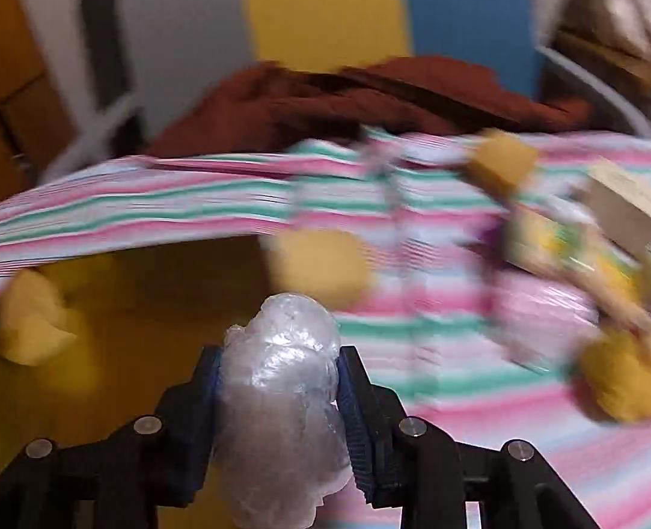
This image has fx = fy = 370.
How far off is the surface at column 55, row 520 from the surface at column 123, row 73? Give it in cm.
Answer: 118.7 cm
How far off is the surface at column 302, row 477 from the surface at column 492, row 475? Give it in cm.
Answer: 5.4 cm
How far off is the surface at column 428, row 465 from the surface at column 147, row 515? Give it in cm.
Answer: 5.3 cm
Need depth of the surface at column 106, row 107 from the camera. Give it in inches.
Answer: 37.4 in
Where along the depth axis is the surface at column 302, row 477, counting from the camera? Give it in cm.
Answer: 9.4 cm
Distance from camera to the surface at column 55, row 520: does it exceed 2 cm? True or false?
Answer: true
